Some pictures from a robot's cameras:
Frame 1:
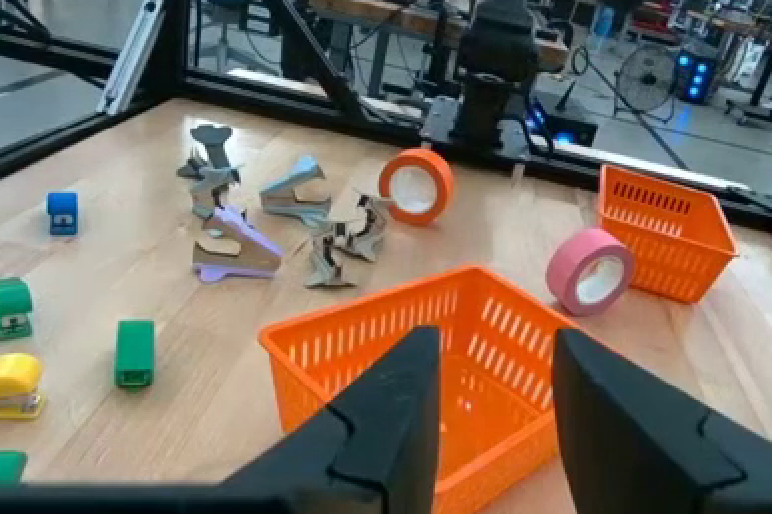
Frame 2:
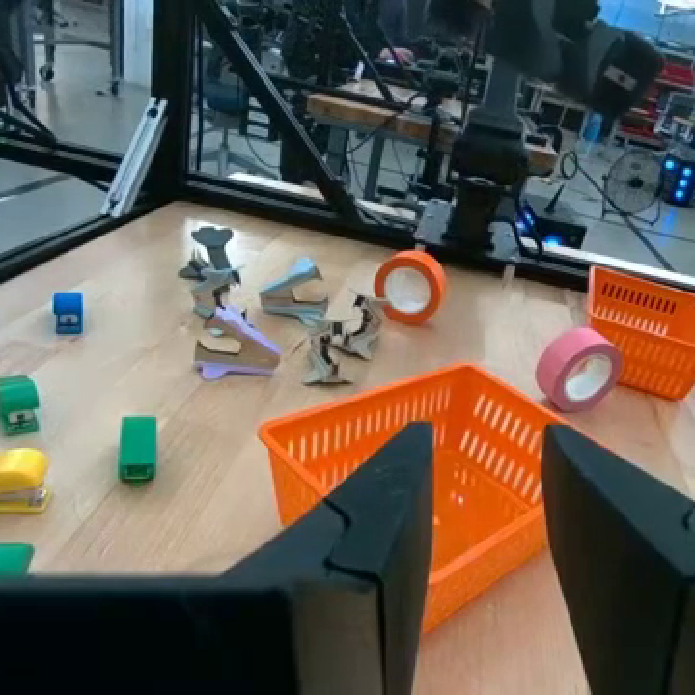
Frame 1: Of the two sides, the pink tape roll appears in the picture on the right.
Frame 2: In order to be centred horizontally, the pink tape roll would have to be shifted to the left.
